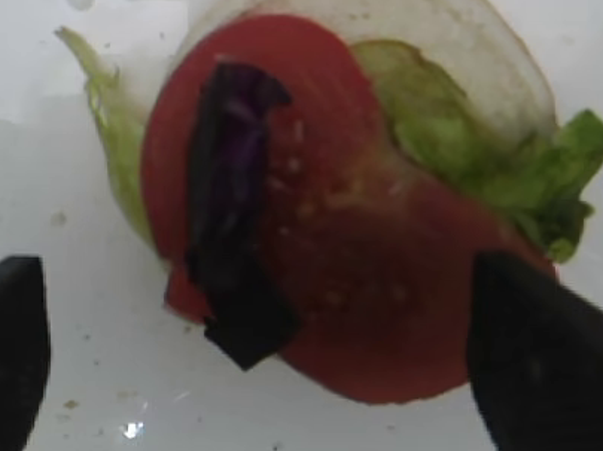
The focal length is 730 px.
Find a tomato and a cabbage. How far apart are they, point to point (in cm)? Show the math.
Tomato: at (335, 246), depth ≈ 14.2 cm
Cabbage: at (234, 207), depth ≈ 13.1 cm
Difference across the image ≈ 2.1 cm
Depth difference = 14.2 − 13.1 = 1.1 cm
Straight-line distance = √(difference across the image² + depth difference²) = √(2.1² + 1.1²) = 2.4 cm
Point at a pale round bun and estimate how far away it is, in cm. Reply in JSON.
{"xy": [454, 37], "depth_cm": 14.7}
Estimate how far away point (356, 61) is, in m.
0.14
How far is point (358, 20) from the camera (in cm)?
14.6
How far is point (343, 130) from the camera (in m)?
0.14
